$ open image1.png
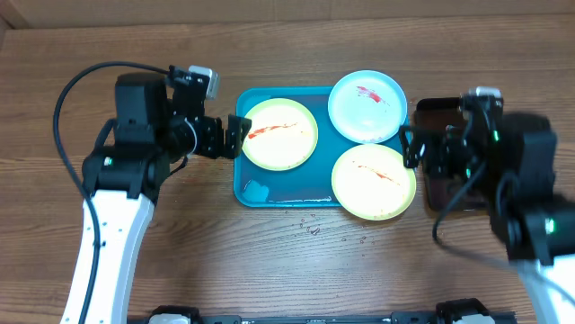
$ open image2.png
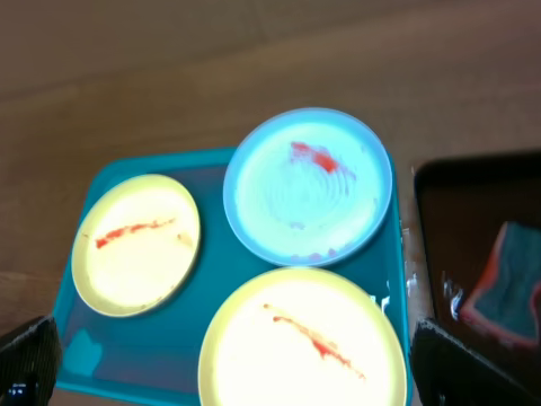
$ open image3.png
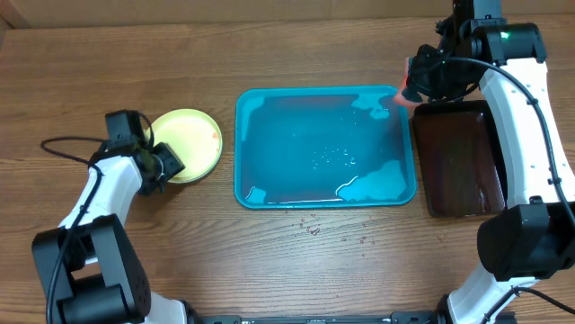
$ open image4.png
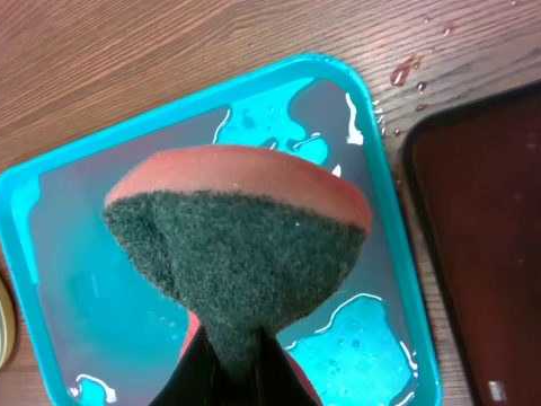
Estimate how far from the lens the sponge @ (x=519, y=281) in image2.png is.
about 12.6 inches

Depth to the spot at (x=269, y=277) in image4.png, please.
about 3.0 inches

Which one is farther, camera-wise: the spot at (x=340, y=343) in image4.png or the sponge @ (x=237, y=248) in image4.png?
the spot at (x=340, y=343) in image4.png

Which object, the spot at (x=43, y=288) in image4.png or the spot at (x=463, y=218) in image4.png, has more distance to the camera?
the spot at (x=43, y=288) in image4.png

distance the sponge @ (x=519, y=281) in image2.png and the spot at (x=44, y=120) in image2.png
about 29.3 inches

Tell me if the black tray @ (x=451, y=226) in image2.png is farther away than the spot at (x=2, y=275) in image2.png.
no

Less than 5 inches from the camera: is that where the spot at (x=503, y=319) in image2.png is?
no

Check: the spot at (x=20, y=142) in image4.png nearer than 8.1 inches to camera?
no

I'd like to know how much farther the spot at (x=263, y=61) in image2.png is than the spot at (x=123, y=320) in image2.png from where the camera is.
about 5.1 inches

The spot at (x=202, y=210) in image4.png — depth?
about 2.8 inches

